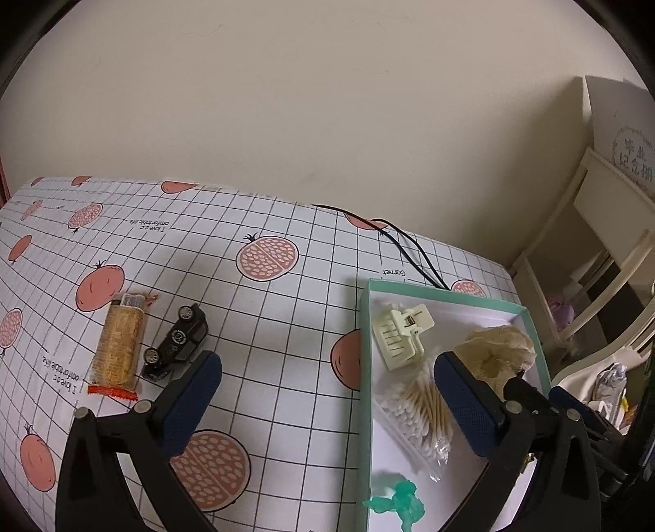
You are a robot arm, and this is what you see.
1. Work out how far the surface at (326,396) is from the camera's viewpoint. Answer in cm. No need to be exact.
18 cm
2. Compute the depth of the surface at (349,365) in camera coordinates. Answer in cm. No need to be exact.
21 cm
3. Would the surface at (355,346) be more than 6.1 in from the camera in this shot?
Yep
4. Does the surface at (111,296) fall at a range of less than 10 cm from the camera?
Nope
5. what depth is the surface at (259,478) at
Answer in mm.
132 mm
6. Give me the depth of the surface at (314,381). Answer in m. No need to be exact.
0.19 m
